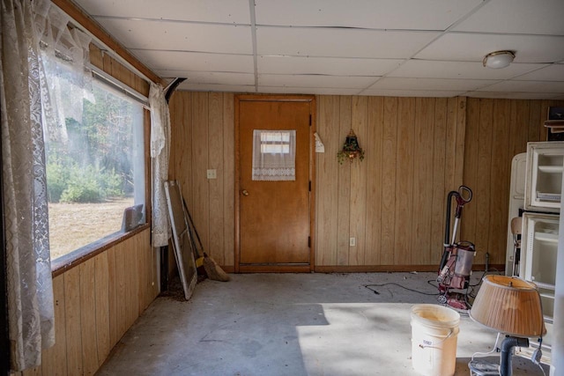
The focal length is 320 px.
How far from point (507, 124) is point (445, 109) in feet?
2.79

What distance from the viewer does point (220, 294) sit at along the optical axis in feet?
11.3

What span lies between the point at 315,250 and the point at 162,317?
203 cm

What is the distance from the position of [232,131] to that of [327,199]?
149cm

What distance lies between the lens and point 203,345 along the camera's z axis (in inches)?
96.5

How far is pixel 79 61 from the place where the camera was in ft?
5.79

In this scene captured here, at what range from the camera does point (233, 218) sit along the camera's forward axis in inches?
162

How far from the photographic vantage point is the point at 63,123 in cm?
156

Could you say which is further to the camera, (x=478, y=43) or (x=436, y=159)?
(x=436, y=159)

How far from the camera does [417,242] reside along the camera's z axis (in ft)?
14.0

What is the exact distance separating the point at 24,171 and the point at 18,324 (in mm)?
609

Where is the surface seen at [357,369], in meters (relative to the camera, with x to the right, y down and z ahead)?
(0.51, 1.24, 2.21)

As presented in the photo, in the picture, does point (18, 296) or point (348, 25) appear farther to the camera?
point (348, 25)

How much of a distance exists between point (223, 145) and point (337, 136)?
145 centimetres

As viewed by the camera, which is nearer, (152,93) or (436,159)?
(152,93)

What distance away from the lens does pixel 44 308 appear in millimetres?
1430

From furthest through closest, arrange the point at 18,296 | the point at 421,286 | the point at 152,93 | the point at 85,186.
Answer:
1. the point at 421,286
2. the point at 152,93
3. the point at 85,186
4. the point at 18,296

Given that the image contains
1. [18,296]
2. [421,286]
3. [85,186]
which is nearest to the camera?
[18,296]

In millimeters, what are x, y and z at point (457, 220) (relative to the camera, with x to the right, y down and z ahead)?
(1875, 348, 3457)

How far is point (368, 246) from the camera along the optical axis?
4250 millimetres

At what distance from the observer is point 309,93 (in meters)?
4.05

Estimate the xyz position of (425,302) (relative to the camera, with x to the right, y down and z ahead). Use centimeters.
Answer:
(146, 117, 330)

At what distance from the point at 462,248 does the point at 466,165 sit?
59.8 inches
